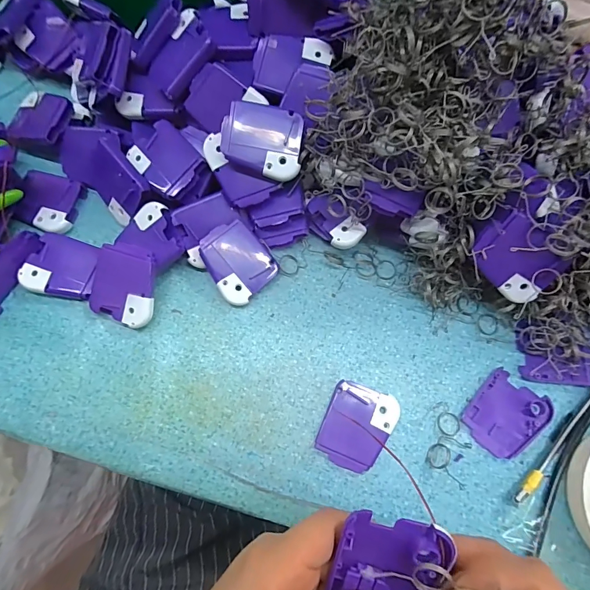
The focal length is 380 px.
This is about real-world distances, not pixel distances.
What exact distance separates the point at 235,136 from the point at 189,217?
75 mm

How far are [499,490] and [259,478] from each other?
0.588 ft

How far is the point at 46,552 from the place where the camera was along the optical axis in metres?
0.58

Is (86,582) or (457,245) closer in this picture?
(457,245)

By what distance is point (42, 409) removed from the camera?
0.30 m

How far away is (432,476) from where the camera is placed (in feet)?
0.92

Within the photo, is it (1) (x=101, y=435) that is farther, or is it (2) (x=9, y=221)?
(2) (x=9, y=221)

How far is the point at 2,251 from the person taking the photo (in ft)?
1.02

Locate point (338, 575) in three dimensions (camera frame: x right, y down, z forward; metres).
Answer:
(0.021, 0.137, 0.181)

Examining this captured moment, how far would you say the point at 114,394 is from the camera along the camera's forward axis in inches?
11.77

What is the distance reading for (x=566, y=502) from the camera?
0.27 meters

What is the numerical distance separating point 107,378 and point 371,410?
0.21 meters

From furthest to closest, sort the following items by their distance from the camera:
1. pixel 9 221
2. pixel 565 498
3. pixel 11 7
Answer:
pixel 11 7
pixel 9 221
pixel 565 498

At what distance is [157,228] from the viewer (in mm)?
311

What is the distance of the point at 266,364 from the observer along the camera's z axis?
1.006 ft

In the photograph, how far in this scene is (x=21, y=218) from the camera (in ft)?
1.08

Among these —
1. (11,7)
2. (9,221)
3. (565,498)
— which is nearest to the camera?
(565,498)

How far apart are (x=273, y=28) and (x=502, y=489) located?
39.9 centimetres

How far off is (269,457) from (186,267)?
0.17 meters

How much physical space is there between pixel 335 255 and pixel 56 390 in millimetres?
251

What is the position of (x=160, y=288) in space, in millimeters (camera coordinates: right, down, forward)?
(-115, -5, 325)

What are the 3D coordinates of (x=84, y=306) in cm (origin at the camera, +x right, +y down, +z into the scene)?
(-17.6, 1.0, 31.9)
